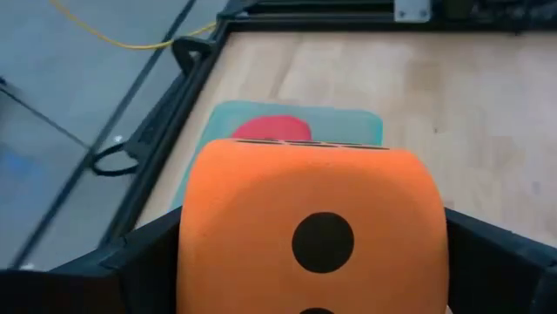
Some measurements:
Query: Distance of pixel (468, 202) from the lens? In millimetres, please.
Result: about 290 mm
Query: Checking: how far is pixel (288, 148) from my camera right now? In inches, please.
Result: about 3.2 in
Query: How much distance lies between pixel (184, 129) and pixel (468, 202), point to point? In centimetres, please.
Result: about 35.5 cm
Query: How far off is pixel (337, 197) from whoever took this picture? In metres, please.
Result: about 0.074 m
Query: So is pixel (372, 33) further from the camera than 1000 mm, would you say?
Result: nope
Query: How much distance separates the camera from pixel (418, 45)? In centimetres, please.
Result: about 41.9 cm
